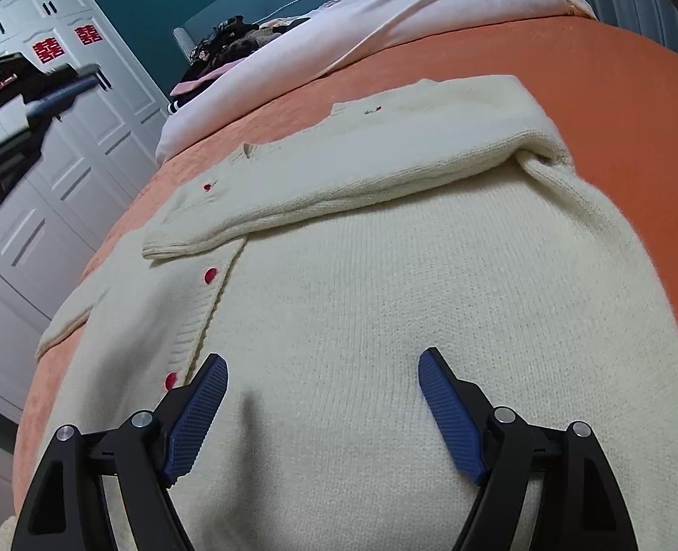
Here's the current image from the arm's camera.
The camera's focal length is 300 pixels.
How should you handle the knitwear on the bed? Gently, without snagging or stretching it.
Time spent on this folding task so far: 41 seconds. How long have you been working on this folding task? I have been working on it for 41 seconds.
distance camera the spot at (129, 144) 1284 mm
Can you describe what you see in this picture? A partly folded light-coloured knitted garment with red buttons lies on an orange bed, with rolled white bedding, a pile of clothes and white cupboards behind it, and my open gripper in front.
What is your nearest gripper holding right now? Nothing; its fingers are open.
distance from camera to the spot at (240, 156)? 372 mm
